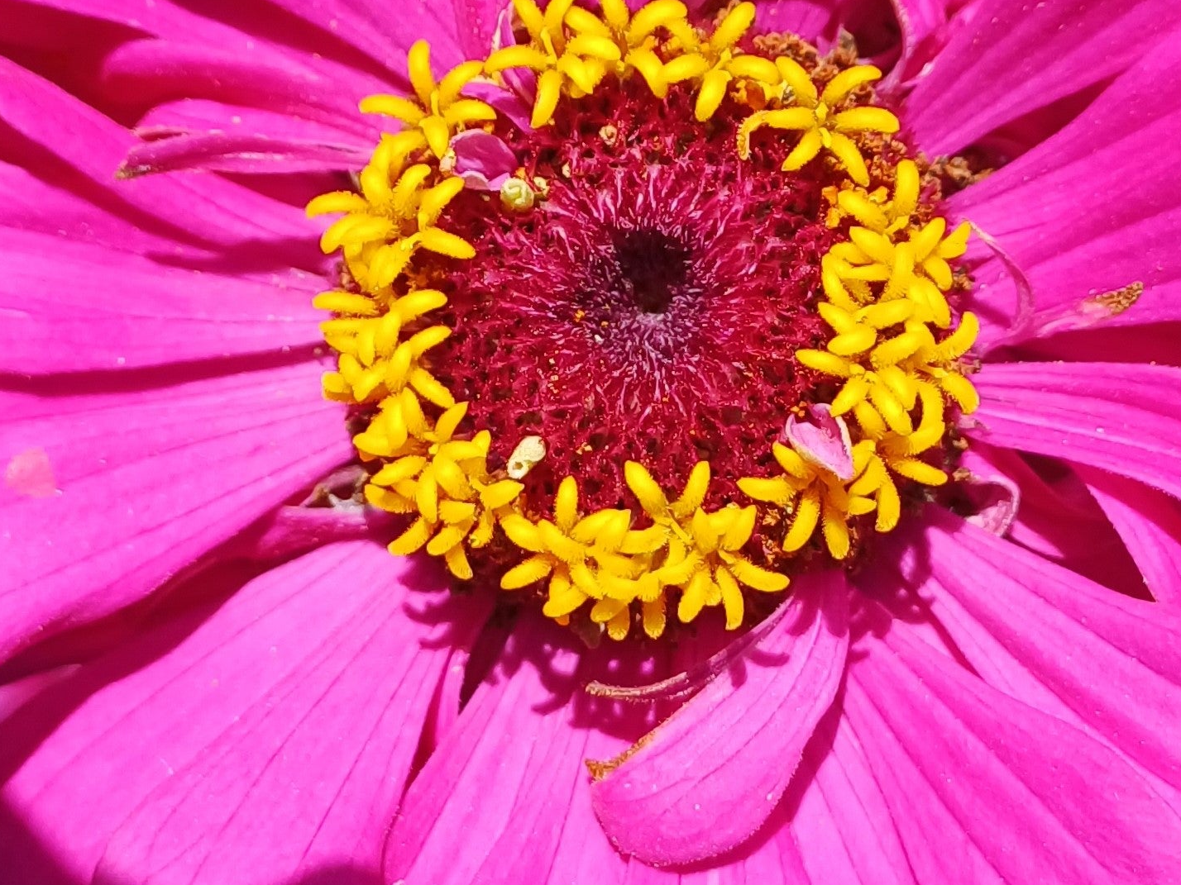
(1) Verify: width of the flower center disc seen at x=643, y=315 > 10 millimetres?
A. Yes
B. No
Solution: A
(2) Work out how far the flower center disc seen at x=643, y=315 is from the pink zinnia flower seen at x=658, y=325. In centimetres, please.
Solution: 0.1 centimetres.
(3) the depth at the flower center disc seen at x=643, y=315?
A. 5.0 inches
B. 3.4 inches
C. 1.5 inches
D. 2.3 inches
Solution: A
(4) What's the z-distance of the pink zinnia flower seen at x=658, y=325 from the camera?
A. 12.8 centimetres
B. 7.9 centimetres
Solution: A
